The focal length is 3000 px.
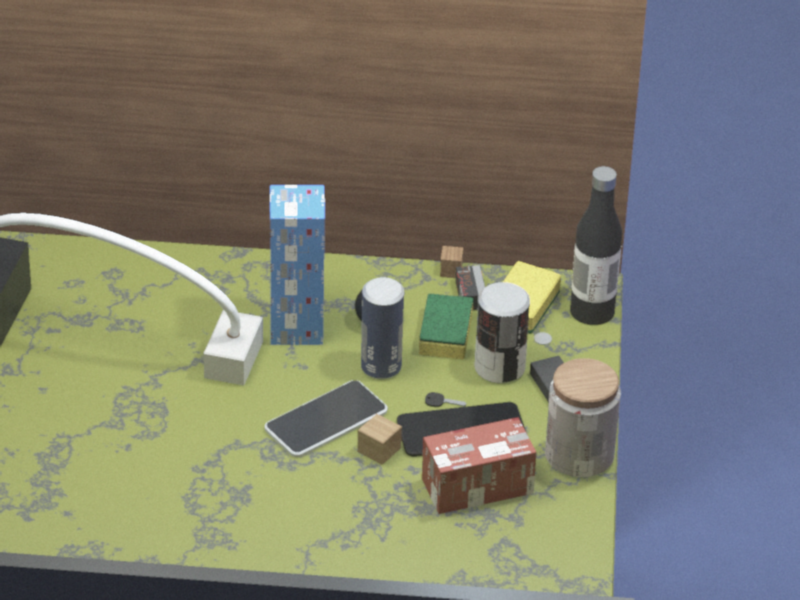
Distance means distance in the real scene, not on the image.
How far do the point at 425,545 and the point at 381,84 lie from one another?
87.6cm

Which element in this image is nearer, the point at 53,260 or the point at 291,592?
the point at 291,592

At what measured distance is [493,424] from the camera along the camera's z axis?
12.184 feet

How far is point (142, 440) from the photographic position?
12.404ft

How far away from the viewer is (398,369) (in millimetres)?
3879

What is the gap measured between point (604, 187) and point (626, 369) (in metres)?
1.387

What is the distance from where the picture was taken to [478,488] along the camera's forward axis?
12.093ft

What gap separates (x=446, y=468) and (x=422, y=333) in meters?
0.301

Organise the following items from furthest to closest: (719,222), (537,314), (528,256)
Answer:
(719,222) > (528,256) > (537,314)

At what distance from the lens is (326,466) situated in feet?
12.314

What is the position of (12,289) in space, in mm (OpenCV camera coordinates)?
(-505, -14, 3912)

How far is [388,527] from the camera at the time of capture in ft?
12.054

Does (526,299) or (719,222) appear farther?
(719,222)

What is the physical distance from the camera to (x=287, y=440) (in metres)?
3.776

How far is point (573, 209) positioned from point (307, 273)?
676mm

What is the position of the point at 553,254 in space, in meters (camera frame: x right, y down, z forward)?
(0.228, -0.068, 4.460)

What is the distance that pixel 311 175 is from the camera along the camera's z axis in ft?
14.432
